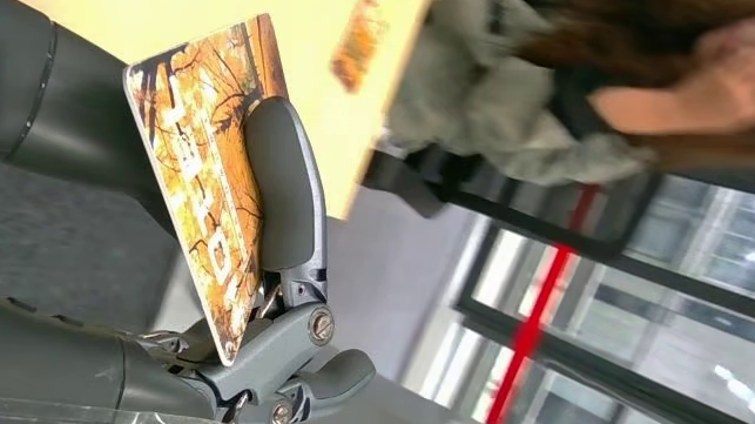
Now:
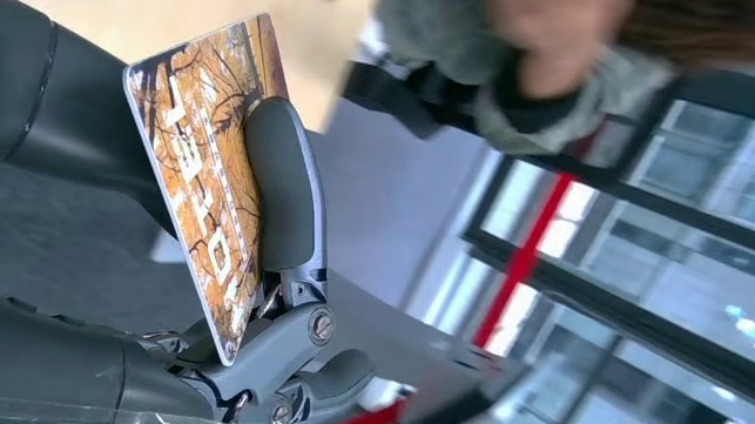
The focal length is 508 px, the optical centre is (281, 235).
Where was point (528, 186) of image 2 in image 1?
[514, 255]
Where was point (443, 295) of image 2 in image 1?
[437, 367]
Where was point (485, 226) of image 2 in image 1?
[475, 295]
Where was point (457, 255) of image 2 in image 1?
[449, 325]
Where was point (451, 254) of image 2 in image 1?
[444, 324]
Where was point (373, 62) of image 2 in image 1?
[380, 149]
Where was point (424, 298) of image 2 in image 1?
[419, 371]
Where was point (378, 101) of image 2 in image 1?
[388, 187]
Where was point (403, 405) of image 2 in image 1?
out of view
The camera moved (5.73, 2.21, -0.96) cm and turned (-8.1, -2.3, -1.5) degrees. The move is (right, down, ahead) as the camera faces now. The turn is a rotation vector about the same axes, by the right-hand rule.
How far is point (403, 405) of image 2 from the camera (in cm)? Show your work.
Same point in image 1: out of view, so can't triangulate
Depth by eye ≈ 119.3 cm
